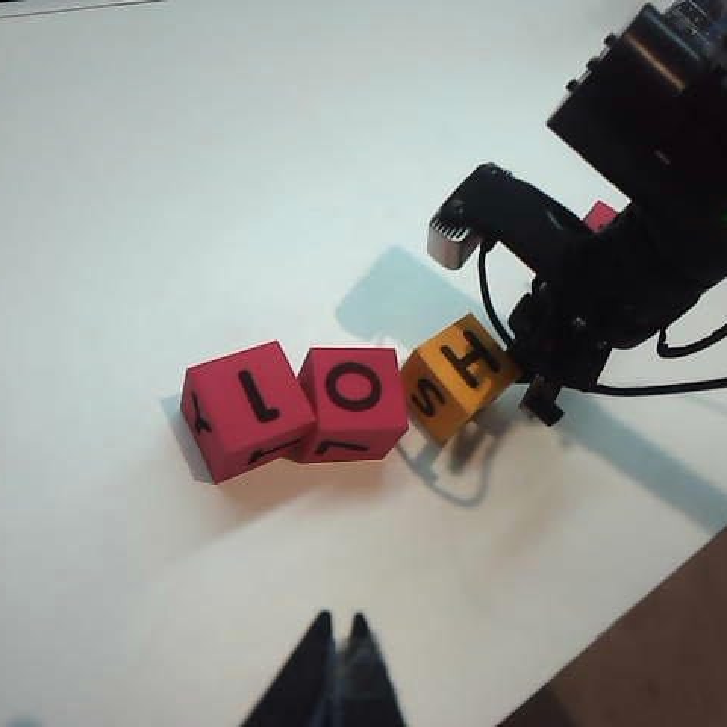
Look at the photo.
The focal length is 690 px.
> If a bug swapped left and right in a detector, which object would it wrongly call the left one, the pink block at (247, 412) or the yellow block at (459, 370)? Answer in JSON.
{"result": "the yellow block"}
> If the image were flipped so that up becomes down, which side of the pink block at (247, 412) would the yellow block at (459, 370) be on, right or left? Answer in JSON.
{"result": "right"}
